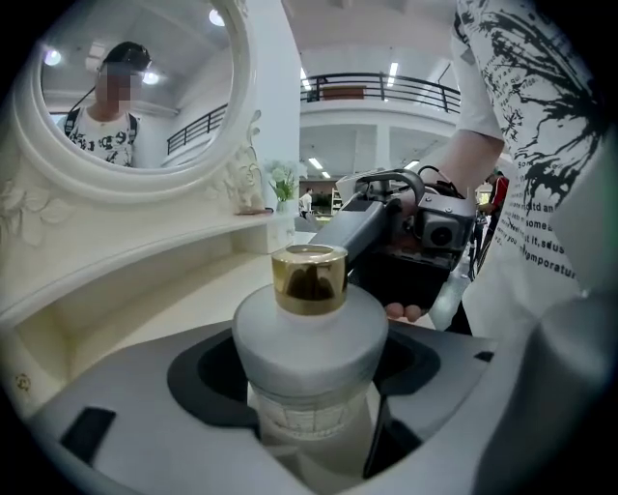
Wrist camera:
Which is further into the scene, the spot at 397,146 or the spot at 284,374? spot at 397,146
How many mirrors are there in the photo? There is one mirror.
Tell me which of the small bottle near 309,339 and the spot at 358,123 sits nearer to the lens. small bottle near 309,339
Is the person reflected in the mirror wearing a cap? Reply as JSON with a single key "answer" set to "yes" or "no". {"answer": "yes"}
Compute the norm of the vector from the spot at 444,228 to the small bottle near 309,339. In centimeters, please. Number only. 12.4
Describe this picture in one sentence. A gripper is around a frosted bottle with a shiny gold cap at a cream dressing table with a mirror, while a person in a black-and-white patterned T-shirt stands beside it holding a device.
